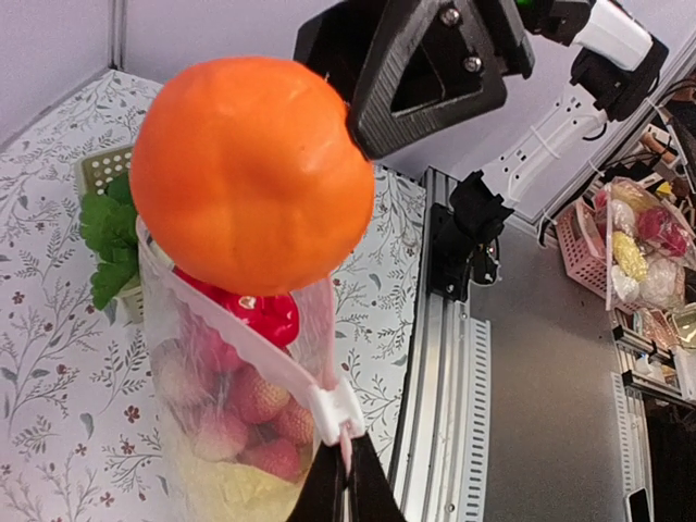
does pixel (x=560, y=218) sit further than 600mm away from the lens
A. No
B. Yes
B
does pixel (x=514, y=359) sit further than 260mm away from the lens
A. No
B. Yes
B
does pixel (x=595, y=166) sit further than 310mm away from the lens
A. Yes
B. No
A
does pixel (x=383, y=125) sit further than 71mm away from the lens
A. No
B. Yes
B
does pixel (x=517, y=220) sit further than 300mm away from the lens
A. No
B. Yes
B
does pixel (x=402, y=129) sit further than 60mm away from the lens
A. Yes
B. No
A
